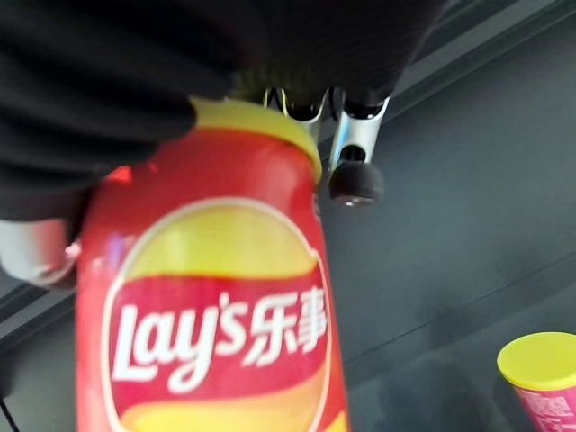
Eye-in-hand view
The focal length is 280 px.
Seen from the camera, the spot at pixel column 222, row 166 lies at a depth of 6.6 centimeters.
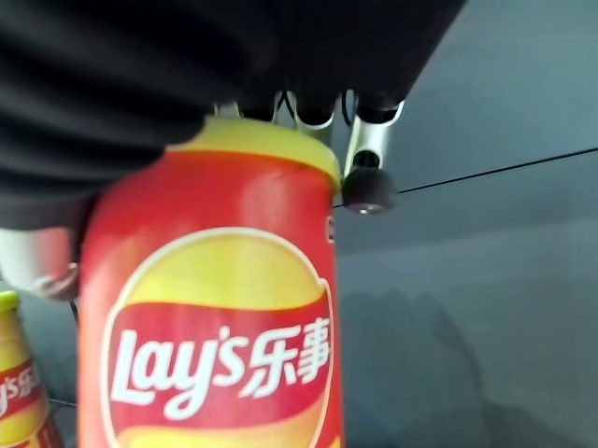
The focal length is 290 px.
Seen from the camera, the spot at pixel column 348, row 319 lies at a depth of 22.8 centimeters.
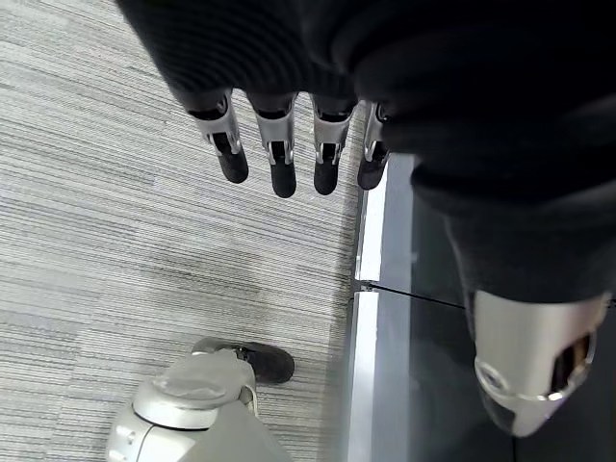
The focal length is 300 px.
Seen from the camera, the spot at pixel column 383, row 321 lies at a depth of 48.9 centimeters.
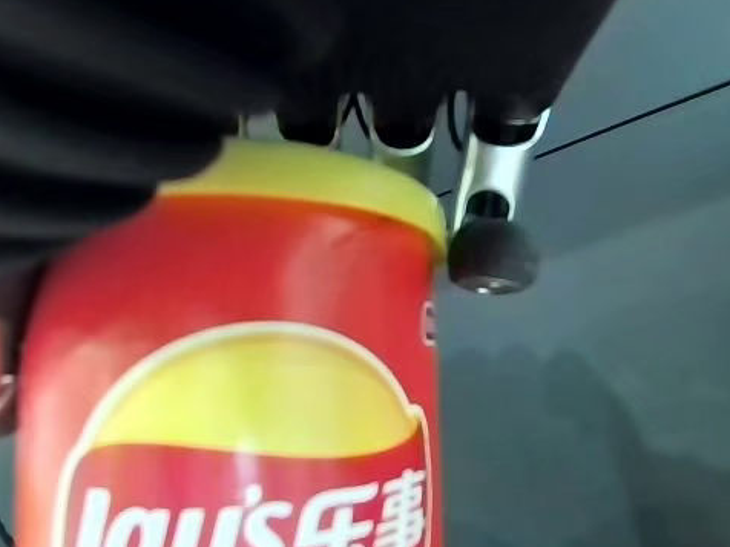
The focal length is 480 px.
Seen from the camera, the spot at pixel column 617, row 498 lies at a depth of 20.8 centimeters.
